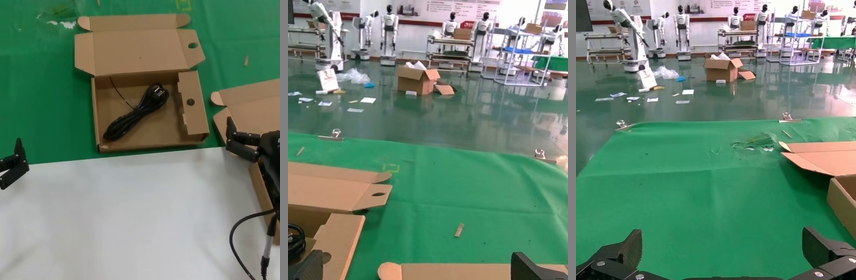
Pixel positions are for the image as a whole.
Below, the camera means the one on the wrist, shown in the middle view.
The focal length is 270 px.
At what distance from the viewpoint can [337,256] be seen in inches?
11.77

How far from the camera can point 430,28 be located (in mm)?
5775

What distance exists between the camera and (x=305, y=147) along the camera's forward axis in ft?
2.176

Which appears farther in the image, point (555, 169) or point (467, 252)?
point (555, 169)

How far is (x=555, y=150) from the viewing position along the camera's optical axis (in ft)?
9.177

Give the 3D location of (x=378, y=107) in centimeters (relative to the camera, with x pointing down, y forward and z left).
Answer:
(-43.7, 346.4, 66.4)

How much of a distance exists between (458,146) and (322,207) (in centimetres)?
231.3

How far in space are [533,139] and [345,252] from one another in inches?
117.54

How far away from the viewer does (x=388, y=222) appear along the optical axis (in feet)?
1.462

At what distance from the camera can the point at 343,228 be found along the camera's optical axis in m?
0.342

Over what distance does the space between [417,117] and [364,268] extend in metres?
2.963

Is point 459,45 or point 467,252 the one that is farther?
point 459,45

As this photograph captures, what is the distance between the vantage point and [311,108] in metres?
3.110

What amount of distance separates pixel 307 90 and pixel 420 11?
317.6 cm

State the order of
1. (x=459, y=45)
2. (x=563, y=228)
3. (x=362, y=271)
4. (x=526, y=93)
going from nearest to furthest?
(x=362, y=271)
(x=563, y=228)
(x=526, y=93)
(x=459, y=45)

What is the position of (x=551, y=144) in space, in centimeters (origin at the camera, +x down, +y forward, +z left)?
(5.1, 292.3, -129.6)

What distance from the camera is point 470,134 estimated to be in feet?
9.673

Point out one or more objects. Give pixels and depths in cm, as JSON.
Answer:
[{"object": "plain lid", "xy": [481, 278], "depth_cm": 36.9}]
